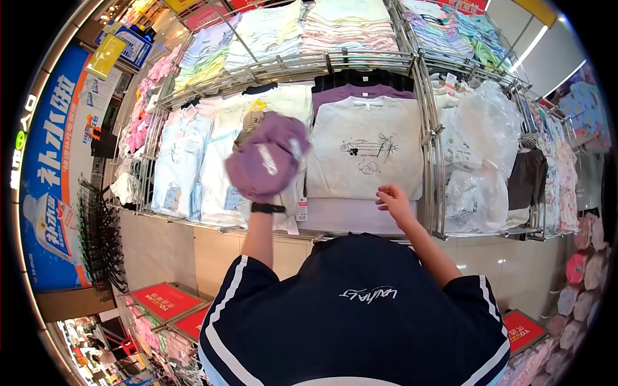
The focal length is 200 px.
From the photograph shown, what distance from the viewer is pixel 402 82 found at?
71.0 centimetres

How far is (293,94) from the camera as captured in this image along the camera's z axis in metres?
0.808

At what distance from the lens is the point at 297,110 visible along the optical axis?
790 mm

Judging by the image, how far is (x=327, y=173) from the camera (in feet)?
2.494

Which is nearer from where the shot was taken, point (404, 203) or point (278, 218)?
point (404, 203)

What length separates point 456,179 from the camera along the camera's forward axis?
0.562m

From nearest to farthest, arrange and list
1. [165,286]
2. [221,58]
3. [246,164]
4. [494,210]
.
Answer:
[246,164] < [494,210] < [221,58] < [165,286]

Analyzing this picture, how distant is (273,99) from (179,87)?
2.649ft

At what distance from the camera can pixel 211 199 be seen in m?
0.829

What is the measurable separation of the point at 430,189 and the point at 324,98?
0.563 metres

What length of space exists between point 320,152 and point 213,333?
2.297 ft

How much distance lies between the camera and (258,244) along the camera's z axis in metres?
0.455

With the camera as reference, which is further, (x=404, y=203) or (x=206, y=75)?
(x=206, y=75)

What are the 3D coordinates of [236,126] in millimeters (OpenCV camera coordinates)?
(-378, -335, 847)

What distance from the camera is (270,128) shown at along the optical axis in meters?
0.440

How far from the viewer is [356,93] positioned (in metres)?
0.749

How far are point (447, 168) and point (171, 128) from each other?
152.5 cm

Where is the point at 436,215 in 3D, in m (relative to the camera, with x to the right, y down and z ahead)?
(0.425, 0.066, 0.604)

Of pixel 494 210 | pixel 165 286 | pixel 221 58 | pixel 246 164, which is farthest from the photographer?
pixel 165 286

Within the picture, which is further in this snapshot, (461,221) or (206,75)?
(206,75)

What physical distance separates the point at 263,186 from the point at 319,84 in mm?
637

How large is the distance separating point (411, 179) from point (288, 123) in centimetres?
47.7

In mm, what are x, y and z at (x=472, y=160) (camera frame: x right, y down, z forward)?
(638, -146, 612)
